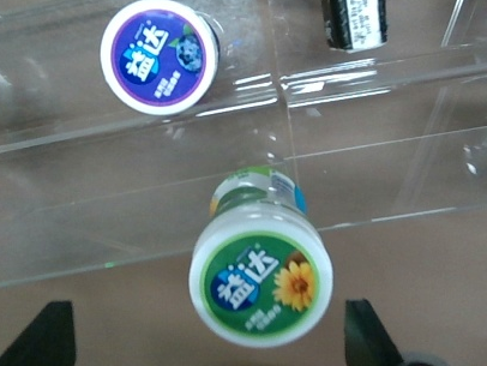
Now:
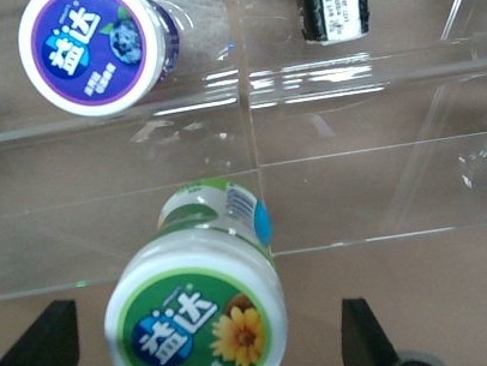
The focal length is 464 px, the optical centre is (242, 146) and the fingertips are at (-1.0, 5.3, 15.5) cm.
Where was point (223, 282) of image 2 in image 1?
[283, 242]
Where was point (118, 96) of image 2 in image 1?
[181, 98]
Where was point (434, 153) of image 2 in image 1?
[441, 144]
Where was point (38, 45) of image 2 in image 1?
[117, 56]
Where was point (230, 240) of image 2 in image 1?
[285, 211]
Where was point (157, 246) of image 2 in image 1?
[228, 216]
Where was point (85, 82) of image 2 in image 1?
[155, 86]
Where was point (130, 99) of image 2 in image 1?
[191, 100]
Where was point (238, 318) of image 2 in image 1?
[294, 270]
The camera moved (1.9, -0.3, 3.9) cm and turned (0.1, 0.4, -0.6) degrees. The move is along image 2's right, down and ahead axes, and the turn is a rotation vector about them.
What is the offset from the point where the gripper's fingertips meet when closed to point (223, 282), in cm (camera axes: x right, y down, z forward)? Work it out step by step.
In image 1: (283, 242)
Lens distortion: small
With the camera's turn undone = (283, 242) rotated by (-0.1, -0.4, 0.6) degrees = (279, 243)
Shift in x = 279 - 223 = 56 px
Pixels from centre = 279 - 242 = 37 px
Depth = (focal length * move right - pixels from centre * move ahead) / shift = (464 * 1.9 - 37 * 3.9) / 56 = (881.6 - 144.3) / 56 = 737.3 / 56 = 13.2 cm
Right of the camera = (x - centre x) * depth / focal length = (223 - 242) * 13.2 / 464 = -0.5 cm
Down from the camera = (y - centre y) * depth / focal length = (282 - 146) * 13.2 / 464 = 3.9 cm
Offset = (right, down, depth) - fingertips = (-0.5, 3.9, 13.2) - (-1.0, 5.3, 15.5) = (0.5, -1.4, -2.3) cm
Between the fingers? maybe
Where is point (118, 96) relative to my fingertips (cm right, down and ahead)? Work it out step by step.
In image 1: (181, 98)
Lens distortion: small
With the camera's turn undone = (181, 98) rotated by (-0.1, -0.4, 0.6) degrees = (178, 98)
Shift in x = 178 - 118 = 60 px
Pixels from centre = 178 - 242 = -64 px
Depth = (focal length * move right - pixels from centre * move ahead) / shift = (464 * 1.9 - (-64) * 3.9) / 60 = (881.6 - (-249.6)) / 60 = 1131.2 / 60 = 18.9 cm
Right of the camera = (x - centre x) * depth / focal length = (118 - 242) * 18.9 / 464 = -5.1 cm
Down from the camera = (y - centre y) * depth / focal length = (96 - 146) * 18.9 / 464 = -2.0 cm
Offset = (right, down, depth) - fingertips = (-5.1, -2.0, 18.9) - (-1.0, 5.3, 15.5) = (-4.1, -7.3, 3.4) cm
Between the fingers? no
